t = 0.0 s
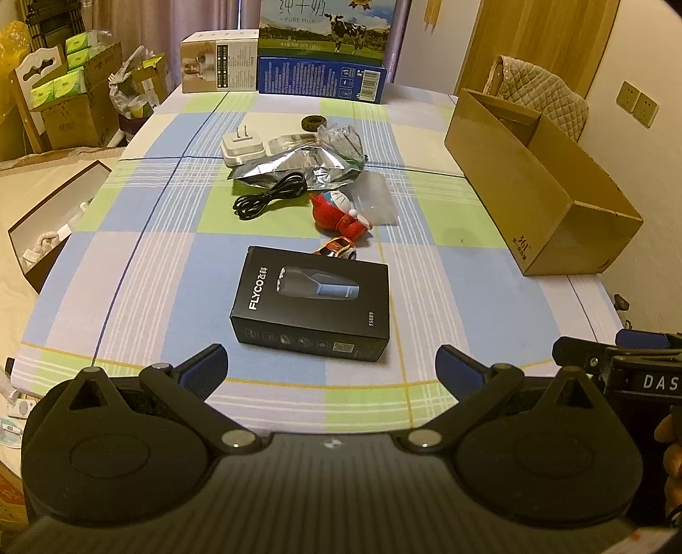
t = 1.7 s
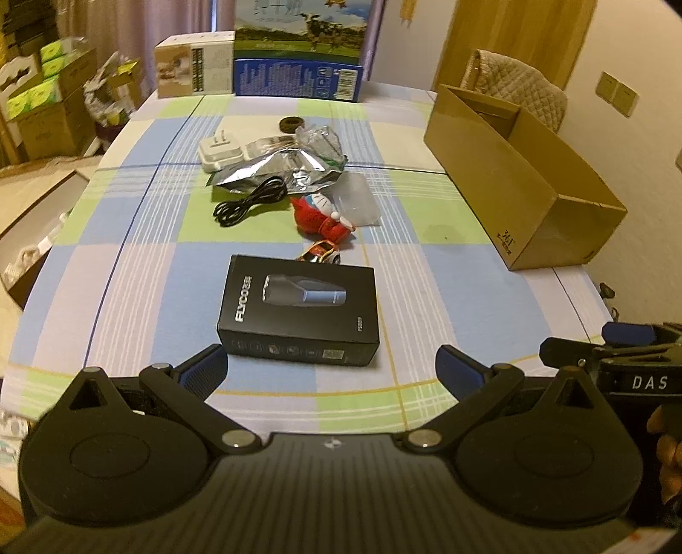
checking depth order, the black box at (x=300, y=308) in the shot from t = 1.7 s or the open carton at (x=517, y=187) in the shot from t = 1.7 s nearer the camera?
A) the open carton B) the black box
B) the black box
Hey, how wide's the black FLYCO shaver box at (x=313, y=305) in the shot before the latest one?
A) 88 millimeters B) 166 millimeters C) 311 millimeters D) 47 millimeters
A) 88 millimeters
